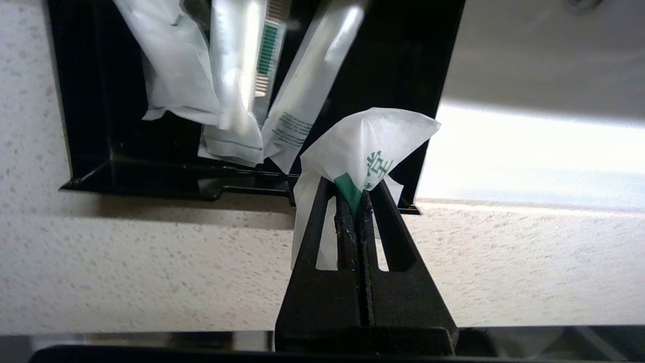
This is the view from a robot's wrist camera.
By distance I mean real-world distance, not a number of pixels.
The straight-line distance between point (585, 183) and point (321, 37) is 441 mm.
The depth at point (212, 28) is 178 mm.
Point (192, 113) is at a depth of 177 mm.
